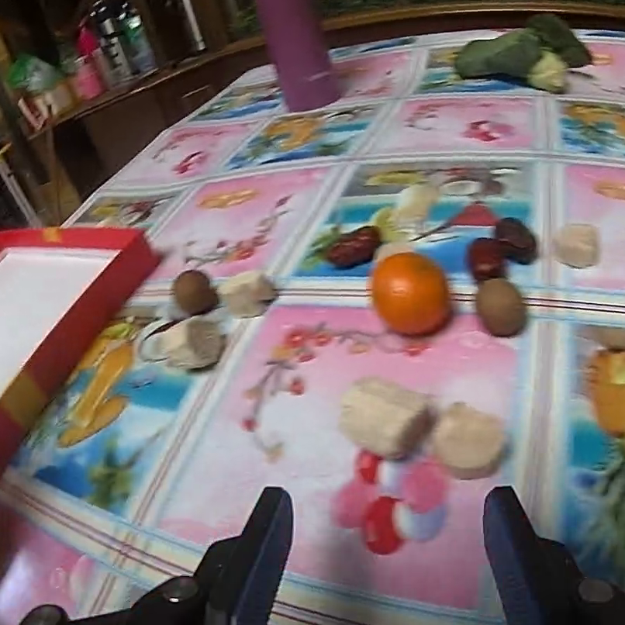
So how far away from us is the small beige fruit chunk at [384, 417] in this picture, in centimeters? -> Roughly 15.5 centimeters
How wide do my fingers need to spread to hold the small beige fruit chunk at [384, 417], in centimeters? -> Roughly 3.1 centimeters
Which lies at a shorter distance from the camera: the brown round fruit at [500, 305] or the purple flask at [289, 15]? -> The brown round fruit
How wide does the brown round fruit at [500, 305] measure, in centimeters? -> Roughly 1.9 centimeters
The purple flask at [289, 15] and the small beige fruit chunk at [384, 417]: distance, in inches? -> Roughly 17.0 inches
